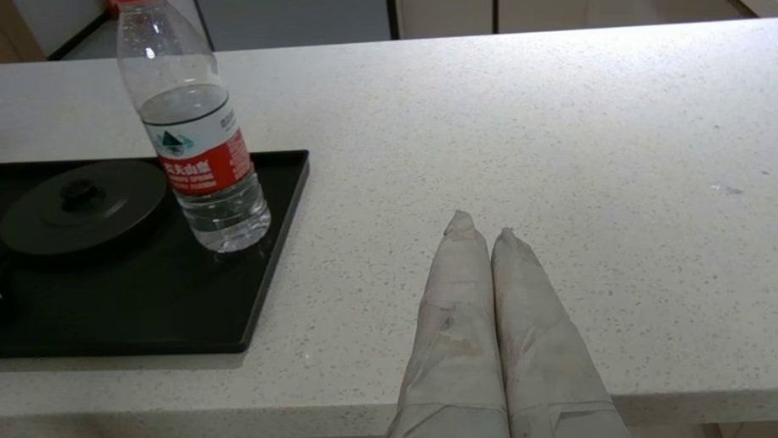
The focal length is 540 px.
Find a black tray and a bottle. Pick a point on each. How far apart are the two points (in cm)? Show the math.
Black tray: at (164, 298), depth ≈ 41.7 cm
Bottle: at (167, 64), depth ≈ 35.1 cm
Difference in the image plane ≈ 15.8 cm
Depth difference = 41.7 - 35.1 = 6.6 cm
Straight-line distance = √(difference in the image plane² + depth difference²) = √(15.8² + 6.6²) = 17.1 cm
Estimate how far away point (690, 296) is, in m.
0.385
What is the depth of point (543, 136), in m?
0.548
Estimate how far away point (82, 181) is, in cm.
48.1
